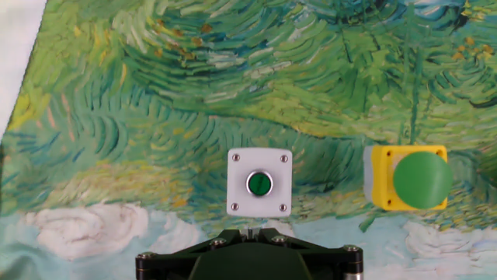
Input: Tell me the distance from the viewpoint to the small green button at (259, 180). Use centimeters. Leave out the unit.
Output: 37
